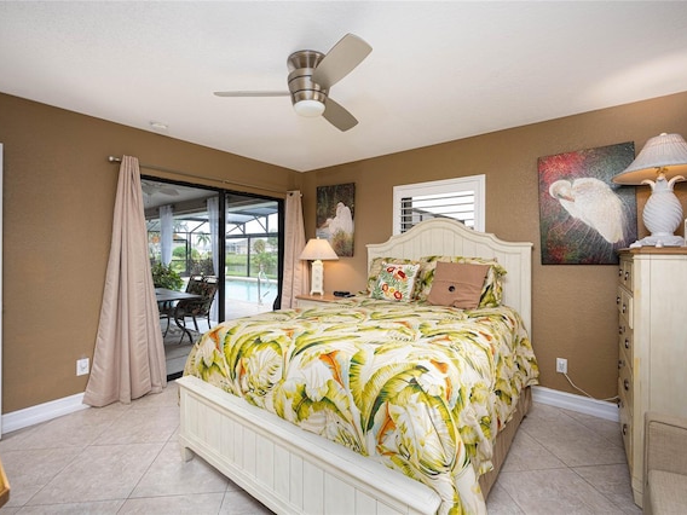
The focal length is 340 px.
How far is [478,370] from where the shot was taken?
1.55 meters

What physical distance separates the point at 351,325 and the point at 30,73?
262 centimetres

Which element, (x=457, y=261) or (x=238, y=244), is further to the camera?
(x=238, y=244)

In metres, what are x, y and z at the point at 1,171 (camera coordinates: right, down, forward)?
(-2.39, -0.60, 2.31)

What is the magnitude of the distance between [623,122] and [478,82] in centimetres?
128

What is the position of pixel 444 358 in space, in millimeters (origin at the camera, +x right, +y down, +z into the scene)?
(410, 411, 1397)

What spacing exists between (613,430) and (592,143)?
2.18 metres

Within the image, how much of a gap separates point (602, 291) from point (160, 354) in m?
3.83

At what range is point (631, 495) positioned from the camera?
1.82 metres

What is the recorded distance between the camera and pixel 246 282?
4262 mm

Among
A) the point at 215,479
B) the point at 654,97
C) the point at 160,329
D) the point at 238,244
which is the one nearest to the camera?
the point at 215,479

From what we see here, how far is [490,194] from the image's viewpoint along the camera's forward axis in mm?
3248

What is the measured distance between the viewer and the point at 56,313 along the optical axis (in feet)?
8.70

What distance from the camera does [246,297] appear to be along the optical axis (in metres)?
4.29

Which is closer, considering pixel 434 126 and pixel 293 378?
pixel 293 378

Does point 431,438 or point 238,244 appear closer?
point 431,438

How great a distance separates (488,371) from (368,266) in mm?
2436

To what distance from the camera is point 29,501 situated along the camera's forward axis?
172 cm

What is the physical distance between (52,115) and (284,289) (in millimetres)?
2829

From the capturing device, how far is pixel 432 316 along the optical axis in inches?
88.7

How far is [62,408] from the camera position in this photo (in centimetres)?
266

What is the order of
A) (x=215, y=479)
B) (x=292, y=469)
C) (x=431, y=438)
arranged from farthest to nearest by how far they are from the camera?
(x=215, y=479)
(x=292, y=469)
(x=431, y=438)

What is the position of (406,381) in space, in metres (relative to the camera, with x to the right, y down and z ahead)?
(0.23, 0.45, 1.23)
